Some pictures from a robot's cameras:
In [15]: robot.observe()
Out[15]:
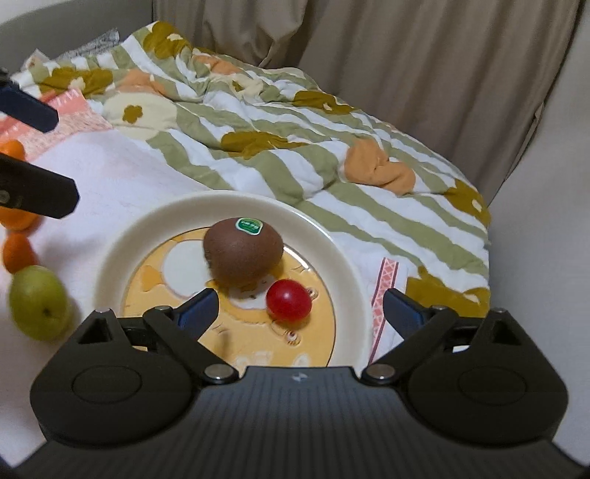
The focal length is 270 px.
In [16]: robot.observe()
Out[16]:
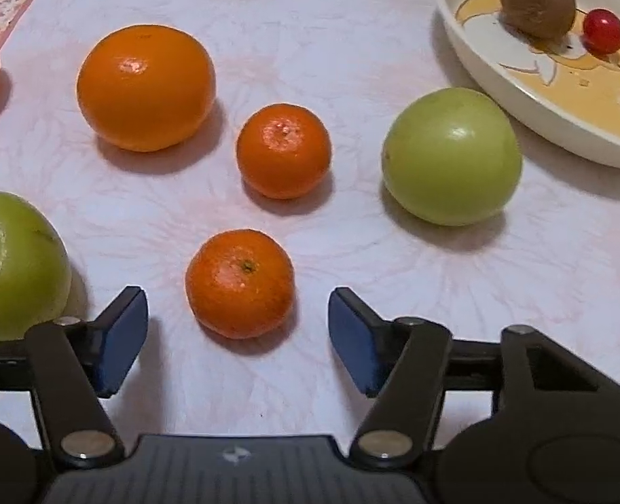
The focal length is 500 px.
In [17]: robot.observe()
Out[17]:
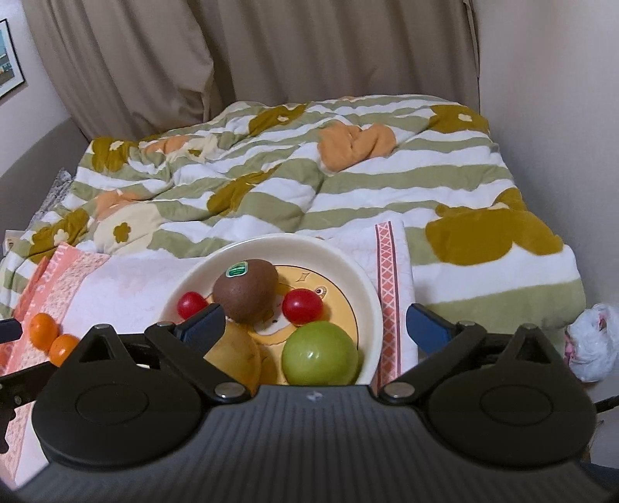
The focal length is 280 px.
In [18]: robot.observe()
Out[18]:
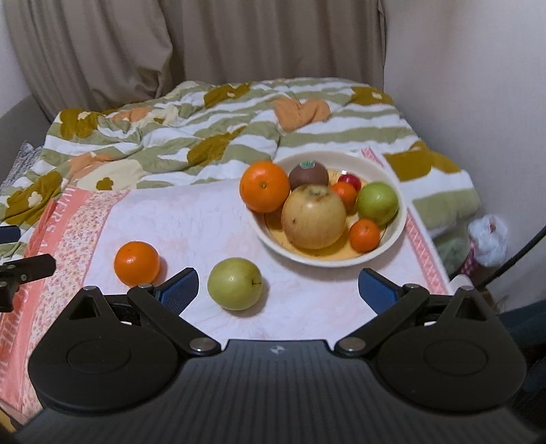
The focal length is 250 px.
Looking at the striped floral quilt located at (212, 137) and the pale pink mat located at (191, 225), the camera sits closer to the pale pink mat.
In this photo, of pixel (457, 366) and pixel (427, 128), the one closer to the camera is pixel (457, 366).
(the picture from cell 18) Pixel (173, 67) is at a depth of 115.1 centimeters.
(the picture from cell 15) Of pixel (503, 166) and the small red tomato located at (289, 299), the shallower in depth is the small red tomato located at (289, 299).
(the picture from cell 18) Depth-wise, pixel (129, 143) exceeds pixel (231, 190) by 48.0 centimeters.
